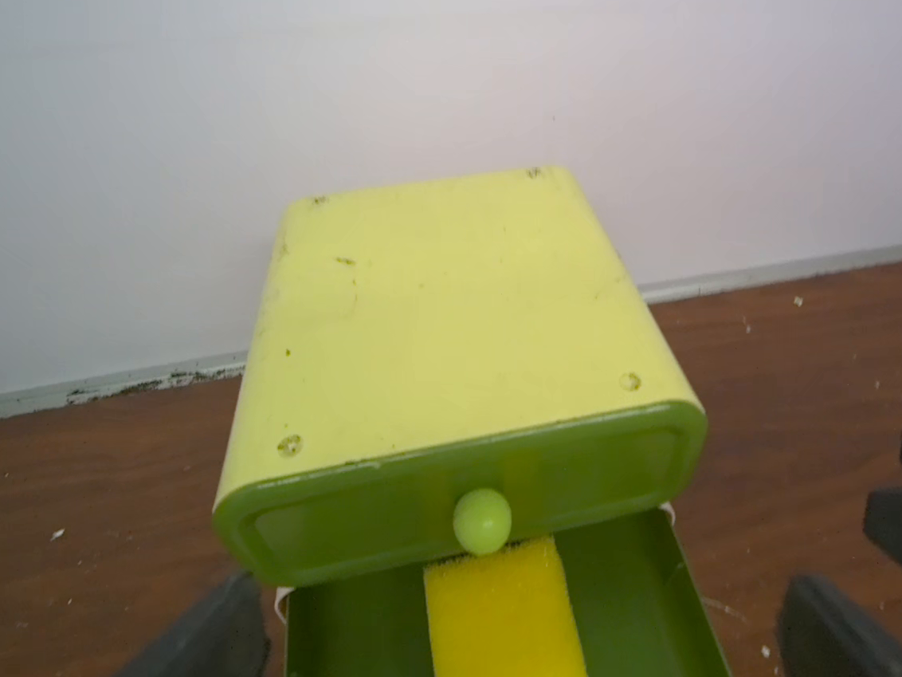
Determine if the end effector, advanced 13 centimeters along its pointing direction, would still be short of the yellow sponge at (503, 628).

Nope.

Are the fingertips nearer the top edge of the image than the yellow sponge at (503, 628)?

Yep.

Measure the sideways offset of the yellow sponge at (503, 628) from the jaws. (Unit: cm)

Around 0.6 centimeters left.

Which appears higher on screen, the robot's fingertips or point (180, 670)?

In the image, the robot's fingertips appear higher than point (180, 670).

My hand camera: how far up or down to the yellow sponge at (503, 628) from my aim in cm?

Move 16.5 centimeters down.

